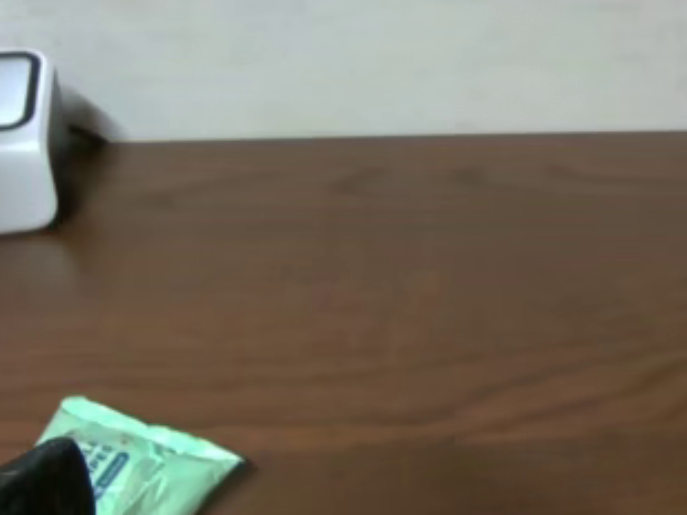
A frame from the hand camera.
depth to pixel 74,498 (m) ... 0.09
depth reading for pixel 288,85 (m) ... 0.58
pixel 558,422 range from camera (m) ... 0.32
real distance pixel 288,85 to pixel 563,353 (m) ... 0.33
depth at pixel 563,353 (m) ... 0.36
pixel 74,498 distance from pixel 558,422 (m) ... 0.27
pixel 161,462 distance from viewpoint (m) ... 0.29
